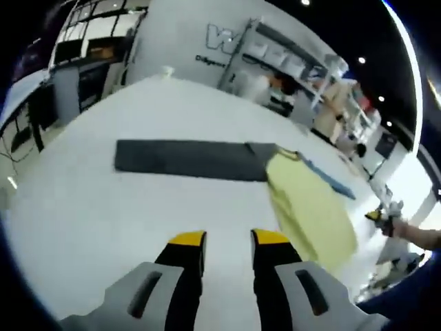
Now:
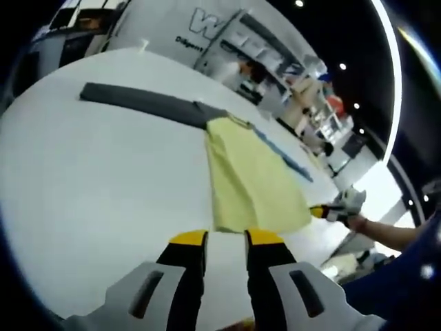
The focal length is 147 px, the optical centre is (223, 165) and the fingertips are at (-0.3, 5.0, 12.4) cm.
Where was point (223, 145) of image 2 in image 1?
[287, 198]
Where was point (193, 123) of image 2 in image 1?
[254, 176]
